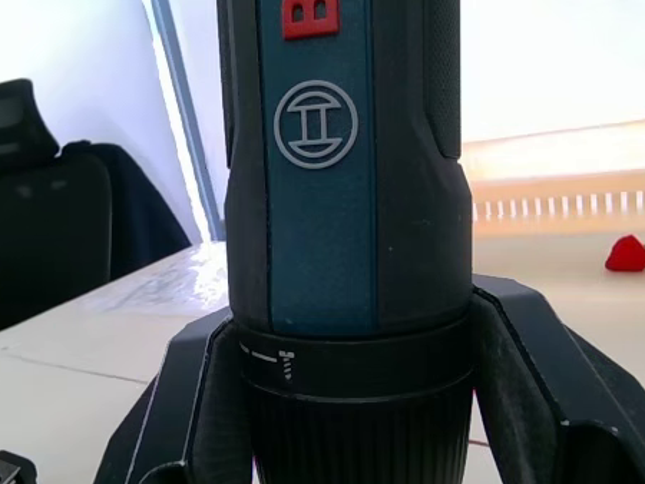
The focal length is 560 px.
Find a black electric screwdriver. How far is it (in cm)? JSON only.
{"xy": [349, 201], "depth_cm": 7.4}
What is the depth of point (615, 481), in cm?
6.0
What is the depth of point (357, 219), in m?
0.075
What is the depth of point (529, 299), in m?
0.079
